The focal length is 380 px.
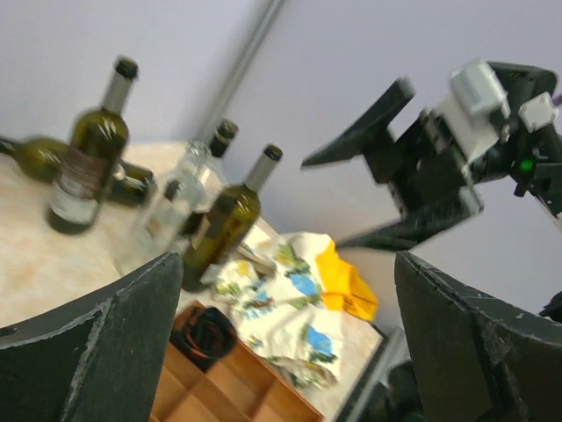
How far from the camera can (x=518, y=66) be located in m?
0.342

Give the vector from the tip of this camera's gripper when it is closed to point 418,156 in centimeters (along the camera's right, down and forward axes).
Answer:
(12.9, -7.1, 21.0)

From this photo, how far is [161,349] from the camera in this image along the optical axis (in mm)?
127

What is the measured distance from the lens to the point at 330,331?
0.640 meters

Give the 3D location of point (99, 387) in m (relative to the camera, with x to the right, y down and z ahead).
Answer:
(-0.041, 0.040, 0.086)

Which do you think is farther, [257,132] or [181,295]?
[257,132]

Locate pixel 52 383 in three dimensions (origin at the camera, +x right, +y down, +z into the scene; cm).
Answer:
(-4.1, 3.1, 6.8)

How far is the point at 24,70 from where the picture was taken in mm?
607

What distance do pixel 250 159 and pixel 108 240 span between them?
48.1 centimetres

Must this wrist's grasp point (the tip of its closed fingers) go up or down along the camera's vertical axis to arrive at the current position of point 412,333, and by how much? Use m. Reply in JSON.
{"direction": "down", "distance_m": 0.022}

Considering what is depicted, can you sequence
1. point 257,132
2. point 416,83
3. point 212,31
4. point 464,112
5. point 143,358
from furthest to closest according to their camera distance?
point 257,132 > point 212,31 > point 416,83 > point 464,112 > point 143,358

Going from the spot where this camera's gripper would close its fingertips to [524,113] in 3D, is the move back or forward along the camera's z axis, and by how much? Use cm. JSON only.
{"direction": "forward", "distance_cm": 18.8}

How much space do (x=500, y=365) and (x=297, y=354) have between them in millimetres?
562

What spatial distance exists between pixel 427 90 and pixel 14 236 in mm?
780

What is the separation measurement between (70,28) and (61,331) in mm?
694

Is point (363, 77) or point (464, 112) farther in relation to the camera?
point (363, 77)

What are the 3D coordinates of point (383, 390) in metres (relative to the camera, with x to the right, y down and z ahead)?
(0.194, 0.341, 0.714)

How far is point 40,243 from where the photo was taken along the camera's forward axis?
1.853 ft

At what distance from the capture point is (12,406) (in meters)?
0.061

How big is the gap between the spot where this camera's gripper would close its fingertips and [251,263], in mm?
615

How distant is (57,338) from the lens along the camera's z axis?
71 mm

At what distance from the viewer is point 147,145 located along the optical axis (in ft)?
3.026

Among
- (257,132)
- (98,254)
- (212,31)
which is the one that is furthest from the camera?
(257,132)

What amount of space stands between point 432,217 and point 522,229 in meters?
0.548

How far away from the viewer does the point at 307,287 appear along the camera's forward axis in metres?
0.721

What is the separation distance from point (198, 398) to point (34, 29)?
1.946ft
